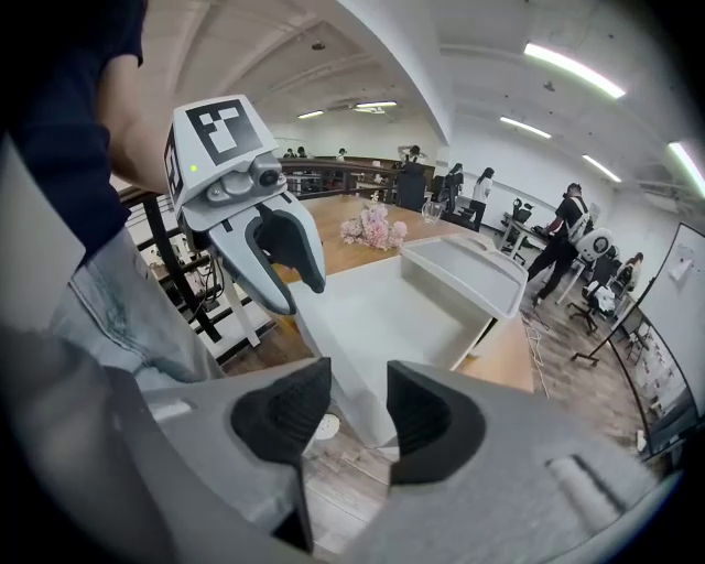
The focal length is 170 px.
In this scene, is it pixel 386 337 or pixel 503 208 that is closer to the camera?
pixel 386 337

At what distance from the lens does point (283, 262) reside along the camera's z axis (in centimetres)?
18.7

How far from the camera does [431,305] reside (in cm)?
25.8

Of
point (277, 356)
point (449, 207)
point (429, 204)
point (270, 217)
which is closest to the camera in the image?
point (270, 217)

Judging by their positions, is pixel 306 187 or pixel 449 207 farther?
pixel 306 187

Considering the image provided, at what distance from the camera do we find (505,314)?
15.6 cm

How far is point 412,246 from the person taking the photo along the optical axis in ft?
0.950

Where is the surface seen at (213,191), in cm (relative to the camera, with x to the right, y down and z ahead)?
(-11.2, -6.8, 9.7)

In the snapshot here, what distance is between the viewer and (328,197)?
3.391ft

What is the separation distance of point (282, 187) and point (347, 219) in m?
0.528

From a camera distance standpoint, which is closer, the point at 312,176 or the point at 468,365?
the point at 468,365

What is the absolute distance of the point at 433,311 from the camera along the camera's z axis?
248mm

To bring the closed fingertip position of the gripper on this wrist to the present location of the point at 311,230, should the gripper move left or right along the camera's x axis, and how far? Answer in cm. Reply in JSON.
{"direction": "left", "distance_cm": 4.2}

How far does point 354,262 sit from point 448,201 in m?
2.991

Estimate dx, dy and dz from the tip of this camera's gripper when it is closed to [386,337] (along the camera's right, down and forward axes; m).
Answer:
(0.045, 0.024, 0.099)

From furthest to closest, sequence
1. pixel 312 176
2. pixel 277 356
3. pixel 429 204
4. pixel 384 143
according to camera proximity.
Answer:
pixel 384 143 → pixel 312 176 → pixel 277 356 → pixel 429 204

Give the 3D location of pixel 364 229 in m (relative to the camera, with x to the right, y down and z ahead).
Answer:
(0.020, -0.131, 0.442)

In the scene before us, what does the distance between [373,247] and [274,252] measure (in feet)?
1.024

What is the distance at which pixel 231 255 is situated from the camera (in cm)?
11.3

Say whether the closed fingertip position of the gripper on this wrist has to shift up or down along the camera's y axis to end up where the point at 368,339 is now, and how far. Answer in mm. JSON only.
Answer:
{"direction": "down", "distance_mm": 25}

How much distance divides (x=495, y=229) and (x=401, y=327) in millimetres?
5829

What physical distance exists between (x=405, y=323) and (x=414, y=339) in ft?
0.094

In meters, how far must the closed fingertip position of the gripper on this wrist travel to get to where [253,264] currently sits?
0.102

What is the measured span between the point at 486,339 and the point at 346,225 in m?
0.425

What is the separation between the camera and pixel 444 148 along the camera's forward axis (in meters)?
3.759

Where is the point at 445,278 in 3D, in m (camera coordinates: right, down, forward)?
(0.120, 0.001, 0.210)

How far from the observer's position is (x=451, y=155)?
3787 millimetres
